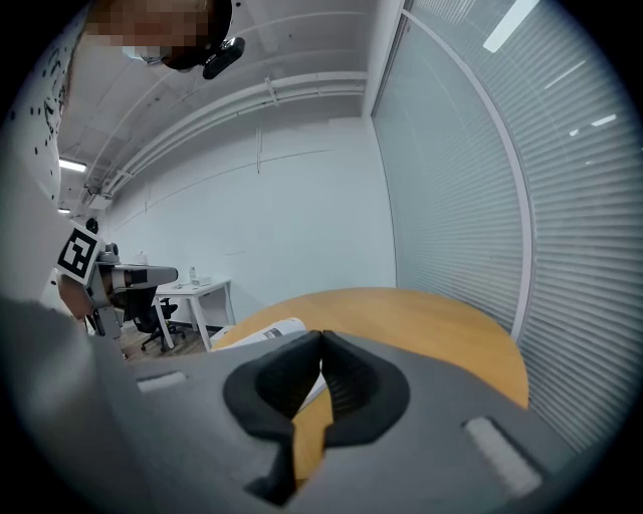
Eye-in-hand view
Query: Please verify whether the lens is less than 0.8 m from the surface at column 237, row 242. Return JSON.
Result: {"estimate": false}
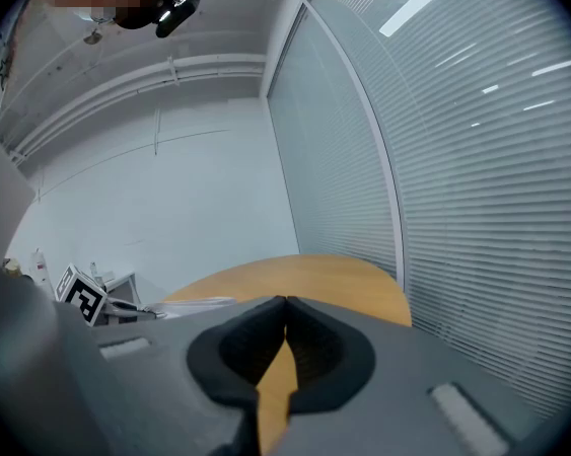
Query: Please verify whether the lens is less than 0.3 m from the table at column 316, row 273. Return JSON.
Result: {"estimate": false}
